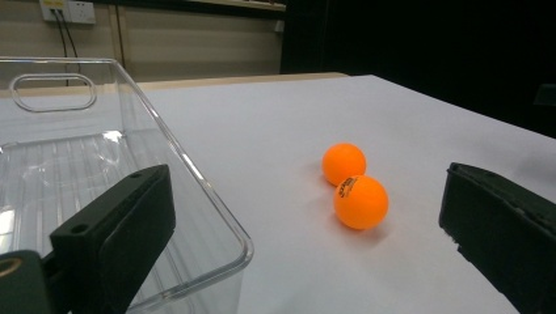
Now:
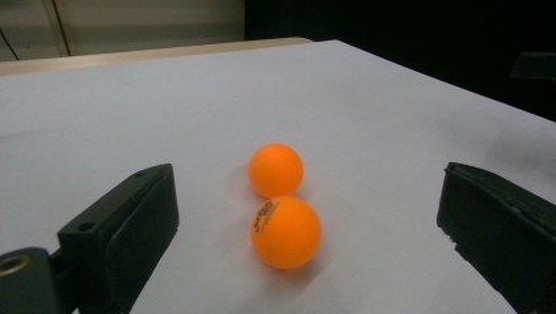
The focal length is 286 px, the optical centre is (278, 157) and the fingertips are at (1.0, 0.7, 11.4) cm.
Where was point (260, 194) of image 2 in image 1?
[331, 182]
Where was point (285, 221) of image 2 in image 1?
[364, 189]
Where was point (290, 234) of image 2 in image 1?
[368, 199]
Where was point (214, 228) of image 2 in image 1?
[300, 202]
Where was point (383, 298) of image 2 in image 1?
[438, 258]
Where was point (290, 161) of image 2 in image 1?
[357, 155]
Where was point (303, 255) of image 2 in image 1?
[375, 219]
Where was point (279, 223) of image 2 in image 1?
[360, 189]
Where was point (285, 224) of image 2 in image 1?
[364, 191]
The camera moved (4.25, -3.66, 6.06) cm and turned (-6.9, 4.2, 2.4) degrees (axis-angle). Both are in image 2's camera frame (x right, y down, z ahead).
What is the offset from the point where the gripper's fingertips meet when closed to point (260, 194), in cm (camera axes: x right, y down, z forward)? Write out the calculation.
Match in image 1: (331, 182)
Lens distortion: small
With the camera's turn undone = (331, 182) rotated by (6.9, -4.2, -2.4) degrees = (310, 146)
Shift in x = 310 − 260 = 50 px
Pixels from centre = 310 − 278 = 32 px
Depth = (focal length × move right − pixels from centre × move ahead) / shift = (286 × 4.25 − 32 × 6.06) / 50 = (1215.5 − 193.92) / 50 = 1021.58 / 50 = 20.4 cm
Right of the camera = (x − centre x) × depth / focal length = (260 − 278) × 20.4 / 286 = -1.3 cm
Down from the camera = (y − centre y) × depth / focal length = (194 − 157) × 20.4 / 286 = 2.6 cm
From the fingertips = (right, down, depth) − fingertips = (-1.3, 2.6, 20.4) − (1.0, 0.7, 11.4) = (-2.3, 1.9, 9.0) cm
If I closed now, would that point be between the fingertips? no
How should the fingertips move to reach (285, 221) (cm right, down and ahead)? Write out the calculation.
Match in image 1: (364, 189)
Lens distortion: small
With the camera's turn undone = (364, 189) rotated by (6.9, -4.2, -2.4) degrees = (342, 151)
Shift in y = 151 − 221 = -70 px
Pixels from centre = 151 − 157 = -6 px
Depth = (focal length × move down − pixels from centre × move ahead) / shift = (286 × (-3.66) − (-6) × 6.06) / (-70) = (-1046.76 − (-36.36)) / (-70) = -1010.4 / (-70) = 14.4 cm
Right of the camera = (x − centre x) × depth / focal length = (285 − 278) × 14.4 / 286 = 0.4 cm
Down from the camera = (y − centre y) × depth / focal length = (221 − 157) × 14.4 / 286 = 3.2 cm
From the fingertips = (right, down, depth) − fingertips = (0.4, 3.2, 14.4) − (1.0, 0.7, 11.4) = (-0.6, 2.5, 3.0) cm
If I closed now, would that point be between the fingertips? no
